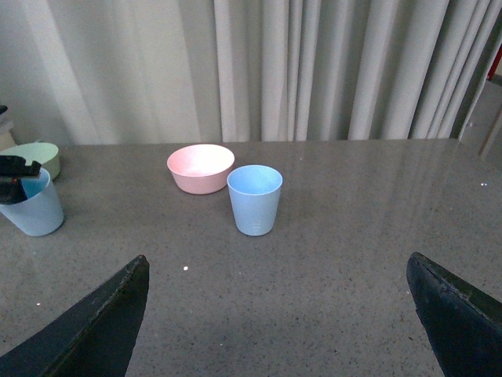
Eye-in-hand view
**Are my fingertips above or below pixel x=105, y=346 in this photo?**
above

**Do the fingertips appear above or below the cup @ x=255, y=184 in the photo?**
below

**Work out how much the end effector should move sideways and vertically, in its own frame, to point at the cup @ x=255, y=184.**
left by 0.1 in, down by 6.2 in

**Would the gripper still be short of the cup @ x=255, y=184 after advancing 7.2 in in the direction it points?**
yep

